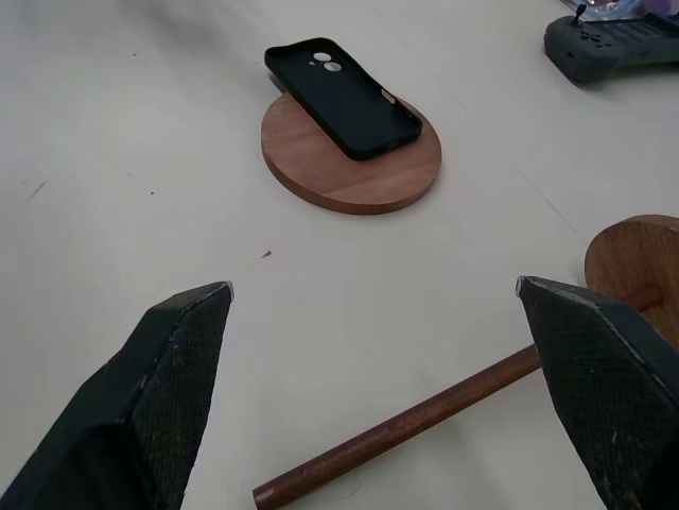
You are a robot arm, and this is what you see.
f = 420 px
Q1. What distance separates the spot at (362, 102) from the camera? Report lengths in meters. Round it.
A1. 0.36 meters, roughly.

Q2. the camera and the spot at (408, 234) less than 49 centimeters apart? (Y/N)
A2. Y

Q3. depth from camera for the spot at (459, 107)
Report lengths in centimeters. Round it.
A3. It's roughly 40 centimeters from the lens.

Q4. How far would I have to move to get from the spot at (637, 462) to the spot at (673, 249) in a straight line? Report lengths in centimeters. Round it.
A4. 22 centimeters

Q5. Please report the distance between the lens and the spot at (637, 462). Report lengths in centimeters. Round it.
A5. It's 6 centimeters away.

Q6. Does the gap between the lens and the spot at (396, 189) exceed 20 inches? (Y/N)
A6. N

